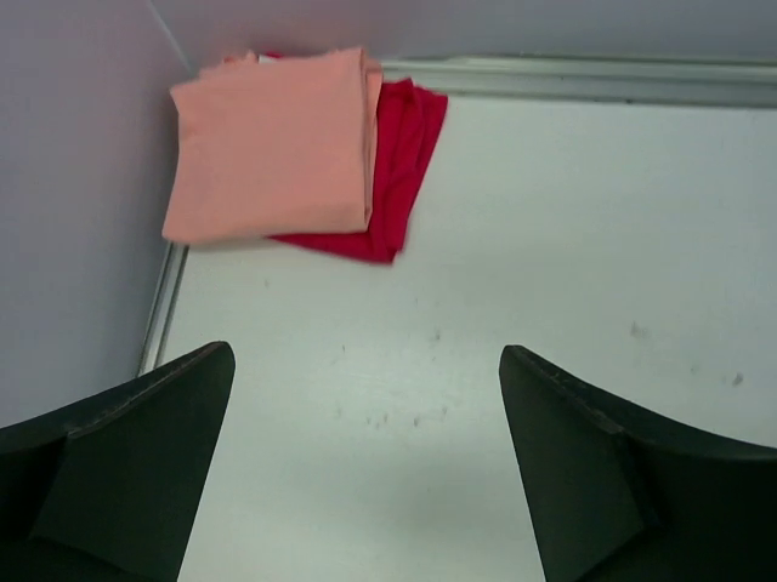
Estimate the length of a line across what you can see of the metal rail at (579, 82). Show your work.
Actual size ≈ 4.4 cm
Edges: (579, 100), (580, 59)
Size in the image = √((580 − 579)² + (100 − 59)²) = 41 px
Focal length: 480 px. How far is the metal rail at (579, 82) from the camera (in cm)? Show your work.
Depth = focal length × actual size / size in the image = 480 × 4.4 / 41 = 51.5 cm
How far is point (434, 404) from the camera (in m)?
0.467
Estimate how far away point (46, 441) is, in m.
0.070
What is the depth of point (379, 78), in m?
0.539
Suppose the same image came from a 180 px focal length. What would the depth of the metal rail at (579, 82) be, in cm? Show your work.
Depth = focal length × actual size / size in the image = 180 × 4.4 / 41 = 19.3 cm
